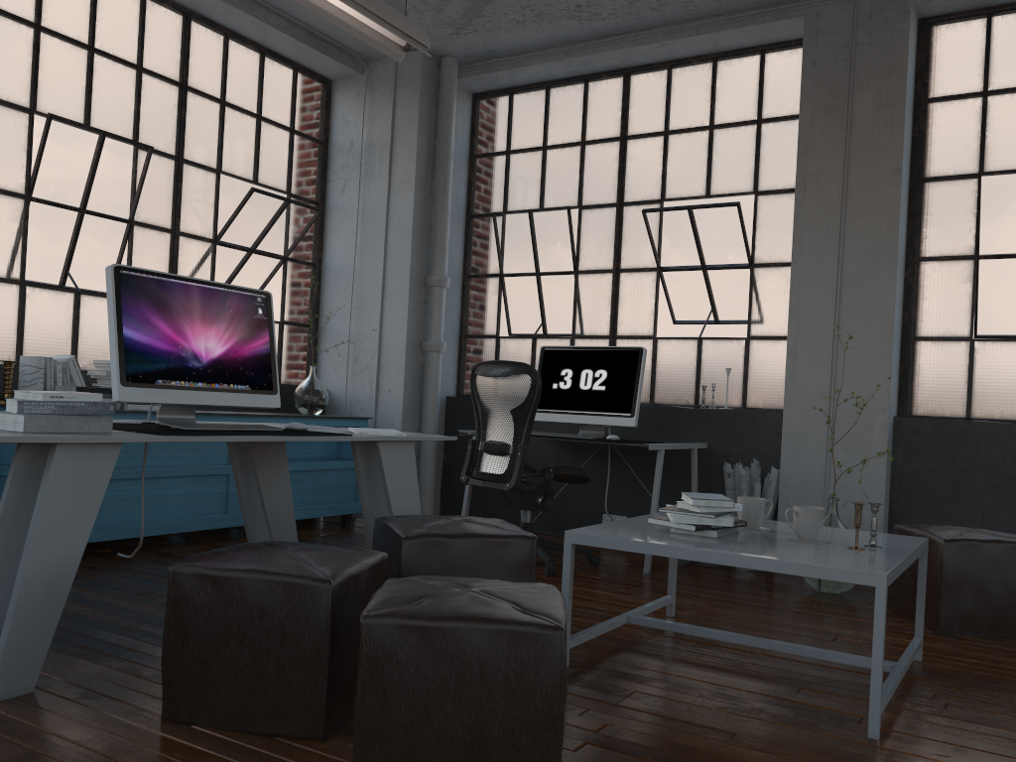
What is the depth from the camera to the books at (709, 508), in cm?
299.9
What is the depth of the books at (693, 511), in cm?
301.5
